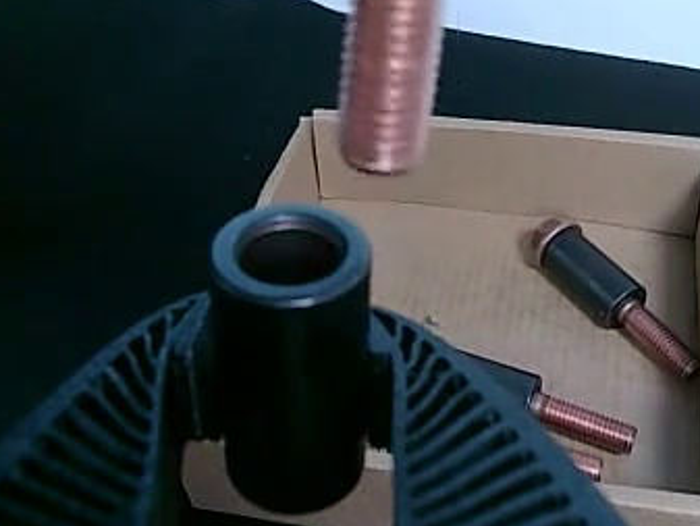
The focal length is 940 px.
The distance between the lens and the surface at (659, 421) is 300 mm.
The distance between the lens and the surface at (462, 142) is 348 mm.
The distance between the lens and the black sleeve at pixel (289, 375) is 116 mm.
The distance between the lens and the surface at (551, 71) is 439 mm.
